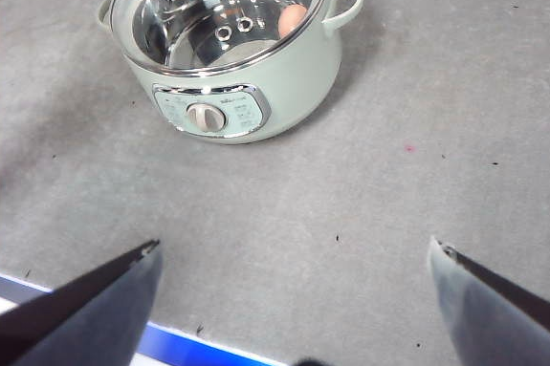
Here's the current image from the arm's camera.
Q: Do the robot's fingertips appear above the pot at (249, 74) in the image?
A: no
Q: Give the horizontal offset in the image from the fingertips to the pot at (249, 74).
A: left 0.052 m
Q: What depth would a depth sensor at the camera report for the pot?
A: approx. 0.411 m
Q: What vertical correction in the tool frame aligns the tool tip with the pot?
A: up 0.007 m
